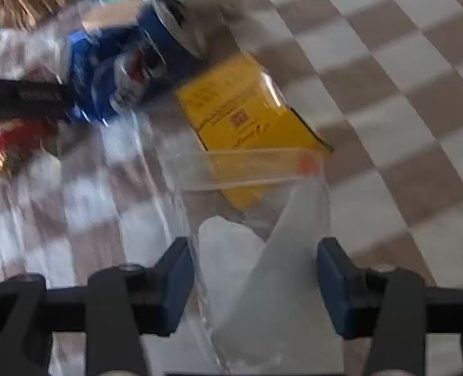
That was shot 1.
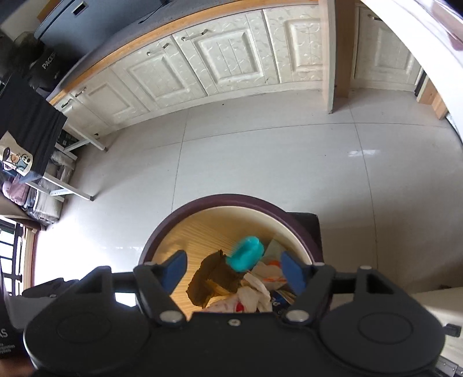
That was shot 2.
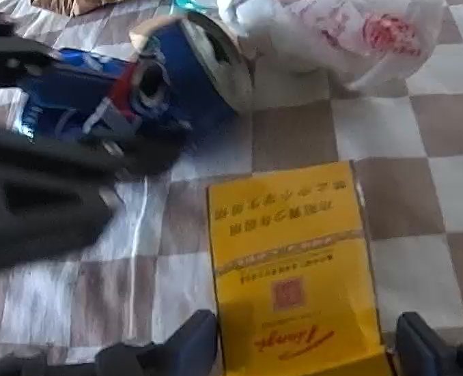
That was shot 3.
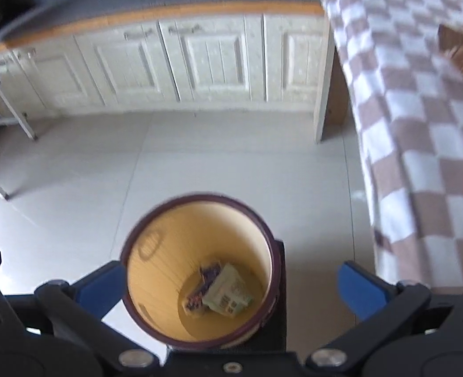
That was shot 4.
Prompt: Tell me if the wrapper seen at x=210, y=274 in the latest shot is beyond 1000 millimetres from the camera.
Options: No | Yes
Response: No

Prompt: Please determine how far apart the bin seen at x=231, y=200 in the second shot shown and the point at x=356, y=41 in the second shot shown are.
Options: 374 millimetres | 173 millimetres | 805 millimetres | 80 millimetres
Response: 805 millimetres

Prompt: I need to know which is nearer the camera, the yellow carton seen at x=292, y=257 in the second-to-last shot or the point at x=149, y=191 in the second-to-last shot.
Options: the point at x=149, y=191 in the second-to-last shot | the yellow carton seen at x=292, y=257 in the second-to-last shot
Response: the yellow carton seen at x=292, y=257 in the second-to-last shot

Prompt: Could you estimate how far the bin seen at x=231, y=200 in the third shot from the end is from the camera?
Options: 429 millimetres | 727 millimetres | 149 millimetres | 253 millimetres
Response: 253 millimetres

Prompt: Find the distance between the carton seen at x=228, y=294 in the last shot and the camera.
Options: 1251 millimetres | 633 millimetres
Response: 633 millimetres

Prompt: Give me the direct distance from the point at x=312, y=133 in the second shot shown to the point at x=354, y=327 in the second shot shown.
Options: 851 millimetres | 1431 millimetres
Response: 851 millimetres

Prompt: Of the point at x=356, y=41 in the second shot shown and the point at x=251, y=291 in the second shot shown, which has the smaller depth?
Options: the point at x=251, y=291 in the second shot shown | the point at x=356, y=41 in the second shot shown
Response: the point at x=251, y=291 in the second shot shown

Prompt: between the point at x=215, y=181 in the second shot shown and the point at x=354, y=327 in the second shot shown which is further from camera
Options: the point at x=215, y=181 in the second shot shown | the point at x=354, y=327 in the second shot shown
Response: the point at x=215, y=181 in the second shot shown

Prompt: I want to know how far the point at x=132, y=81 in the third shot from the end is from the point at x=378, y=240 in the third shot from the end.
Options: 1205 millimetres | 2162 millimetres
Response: 1205 millimetres

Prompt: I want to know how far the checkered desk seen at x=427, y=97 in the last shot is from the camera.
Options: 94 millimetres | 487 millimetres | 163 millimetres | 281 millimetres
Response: 281 millimetres

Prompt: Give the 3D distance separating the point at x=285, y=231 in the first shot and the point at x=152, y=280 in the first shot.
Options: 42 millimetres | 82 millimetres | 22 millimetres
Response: 42 millimetres

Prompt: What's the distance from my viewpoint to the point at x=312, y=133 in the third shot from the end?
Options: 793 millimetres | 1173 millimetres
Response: 793 millimetres

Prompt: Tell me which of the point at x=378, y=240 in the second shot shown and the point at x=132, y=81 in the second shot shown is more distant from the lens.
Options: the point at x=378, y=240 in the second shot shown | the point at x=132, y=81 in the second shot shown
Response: the point at x=132, y=81 in the second shot shown

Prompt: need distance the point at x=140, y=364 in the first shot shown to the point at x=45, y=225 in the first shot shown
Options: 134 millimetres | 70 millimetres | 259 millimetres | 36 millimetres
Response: 259 millimetres

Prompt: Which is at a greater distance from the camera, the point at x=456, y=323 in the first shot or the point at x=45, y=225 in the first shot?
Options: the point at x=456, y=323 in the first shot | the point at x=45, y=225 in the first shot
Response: the point at x=45, y=225 in the first shot

